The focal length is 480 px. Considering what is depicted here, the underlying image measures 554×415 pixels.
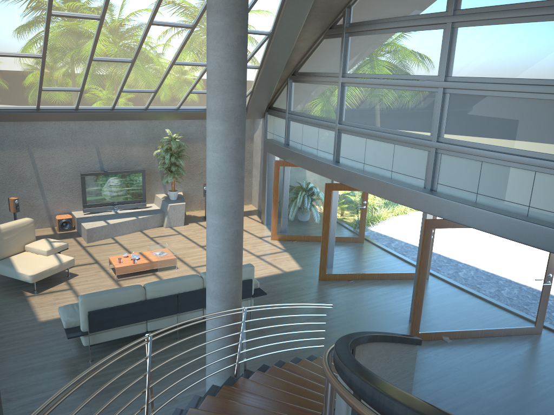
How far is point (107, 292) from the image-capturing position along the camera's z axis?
259 inches

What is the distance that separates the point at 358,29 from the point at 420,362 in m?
5.66

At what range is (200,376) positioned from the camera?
635 cm

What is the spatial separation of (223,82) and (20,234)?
6645mm

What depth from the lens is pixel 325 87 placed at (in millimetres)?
9768

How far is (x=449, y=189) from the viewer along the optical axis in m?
7.14

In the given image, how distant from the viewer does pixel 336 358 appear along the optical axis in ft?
8.69

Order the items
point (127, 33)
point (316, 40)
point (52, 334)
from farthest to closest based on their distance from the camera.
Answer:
point (316, 40), point (127, 33), point (52, 334)

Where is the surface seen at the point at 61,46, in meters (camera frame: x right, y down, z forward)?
(-3.62, -2.72, 8.08)

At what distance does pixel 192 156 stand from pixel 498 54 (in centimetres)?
892

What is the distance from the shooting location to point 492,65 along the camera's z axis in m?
6.36

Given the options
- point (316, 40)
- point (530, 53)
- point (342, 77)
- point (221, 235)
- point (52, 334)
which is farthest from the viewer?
point (316, 40)

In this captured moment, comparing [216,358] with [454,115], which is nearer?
[216,358]

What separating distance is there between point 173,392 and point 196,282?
167 centimetres

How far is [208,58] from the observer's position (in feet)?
14.5

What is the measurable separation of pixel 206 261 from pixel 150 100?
6900mm

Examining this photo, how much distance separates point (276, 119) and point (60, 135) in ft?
17.4

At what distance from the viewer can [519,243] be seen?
23.9 feet

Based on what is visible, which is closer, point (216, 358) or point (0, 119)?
point (216, 358)

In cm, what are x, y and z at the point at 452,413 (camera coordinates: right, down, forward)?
(214, 251, 585)

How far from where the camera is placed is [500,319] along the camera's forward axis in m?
7.60

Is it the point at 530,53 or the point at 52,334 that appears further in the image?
the point at 52,334

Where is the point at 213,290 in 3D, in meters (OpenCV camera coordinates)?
(-0.66, 0.86, 4.95)
